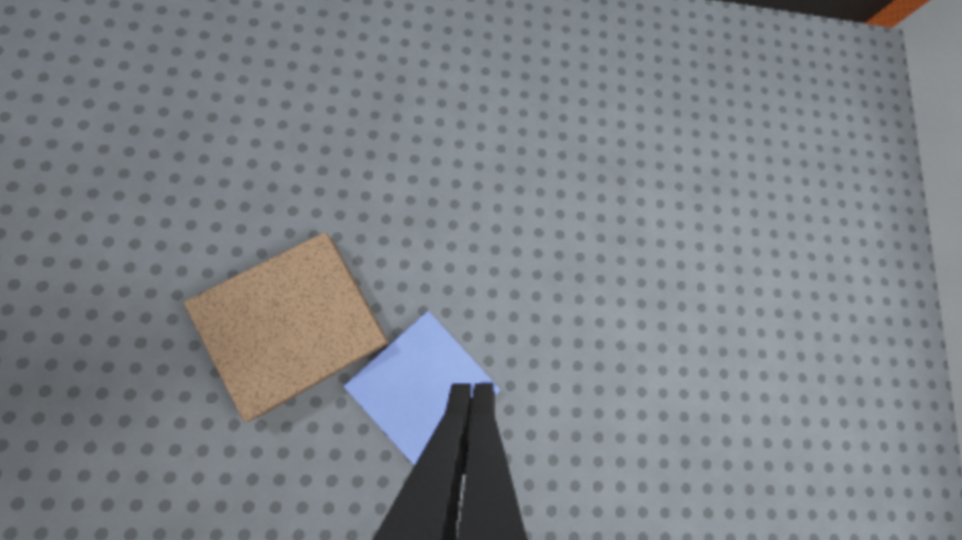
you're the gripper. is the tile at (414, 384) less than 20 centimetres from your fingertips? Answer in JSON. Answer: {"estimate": false}
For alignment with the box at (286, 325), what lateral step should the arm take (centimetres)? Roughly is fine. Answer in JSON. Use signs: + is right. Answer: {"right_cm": -16}
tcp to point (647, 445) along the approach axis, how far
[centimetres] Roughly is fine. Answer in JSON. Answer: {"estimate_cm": 23}
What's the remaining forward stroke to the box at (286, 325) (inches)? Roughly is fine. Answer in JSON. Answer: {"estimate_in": 8}
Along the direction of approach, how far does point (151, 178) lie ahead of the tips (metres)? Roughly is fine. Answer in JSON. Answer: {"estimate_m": 0.27}
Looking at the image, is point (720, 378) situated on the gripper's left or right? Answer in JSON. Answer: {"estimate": "right"}
